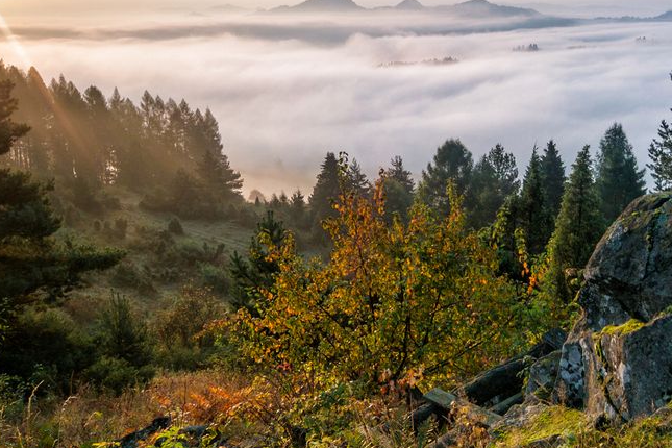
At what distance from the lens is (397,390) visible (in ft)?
39.7

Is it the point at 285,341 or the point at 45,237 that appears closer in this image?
the point at 285,341

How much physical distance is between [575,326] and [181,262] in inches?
1980

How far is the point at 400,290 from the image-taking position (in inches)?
531

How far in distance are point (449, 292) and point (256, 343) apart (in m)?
4.76

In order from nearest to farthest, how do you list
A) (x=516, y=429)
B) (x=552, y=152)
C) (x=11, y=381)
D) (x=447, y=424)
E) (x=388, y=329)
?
(x=516, y=429)
(x=447, y=424)
(x=388, y=329)
(x=11, y=381)
(x=552, y=152)

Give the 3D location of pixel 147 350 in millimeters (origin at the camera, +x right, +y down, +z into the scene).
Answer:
(-7135, 4993, 26197)

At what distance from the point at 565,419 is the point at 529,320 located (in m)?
14.7

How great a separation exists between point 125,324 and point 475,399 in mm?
17680

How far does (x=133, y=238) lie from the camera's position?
201 ft

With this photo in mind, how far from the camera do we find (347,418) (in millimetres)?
9828

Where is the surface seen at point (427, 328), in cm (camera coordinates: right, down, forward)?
(207, 233, 1357)

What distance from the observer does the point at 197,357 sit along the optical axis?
28703mm

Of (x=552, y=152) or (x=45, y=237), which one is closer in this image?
(x=45, y=237)

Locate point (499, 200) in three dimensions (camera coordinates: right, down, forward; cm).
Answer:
(1913, -268, 6979)

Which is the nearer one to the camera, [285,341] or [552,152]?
[285,341]

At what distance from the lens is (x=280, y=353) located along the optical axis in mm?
14426

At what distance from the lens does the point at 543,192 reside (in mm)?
33624

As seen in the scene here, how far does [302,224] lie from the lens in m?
78.4

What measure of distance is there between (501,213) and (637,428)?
1990 centimetres

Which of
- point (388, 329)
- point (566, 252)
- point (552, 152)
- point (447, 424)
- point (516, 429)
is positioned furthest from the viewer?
point (552, 152)

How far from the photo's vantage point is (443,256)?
13532 millimetres

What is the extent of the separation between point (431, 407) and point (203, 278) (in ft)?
137
